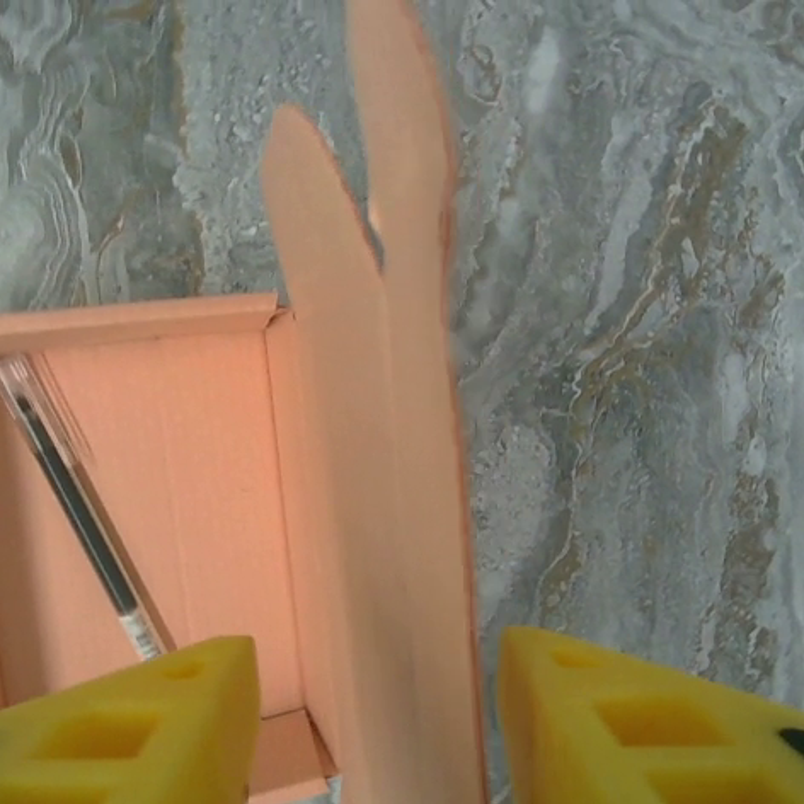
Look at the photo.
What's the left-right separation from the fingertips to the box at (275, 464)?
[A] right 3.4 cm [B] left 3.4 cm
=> [B]
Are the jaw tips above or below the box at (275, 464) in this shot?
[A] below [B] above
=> [A]
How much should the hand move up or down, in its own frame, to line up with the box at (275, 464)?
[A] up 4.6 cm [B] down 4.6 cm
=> [B]
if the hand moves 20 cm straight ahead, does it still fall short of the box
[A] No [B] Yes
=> [A]
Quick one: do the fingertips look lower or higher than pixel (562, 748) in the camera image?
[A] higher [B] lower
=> [A]
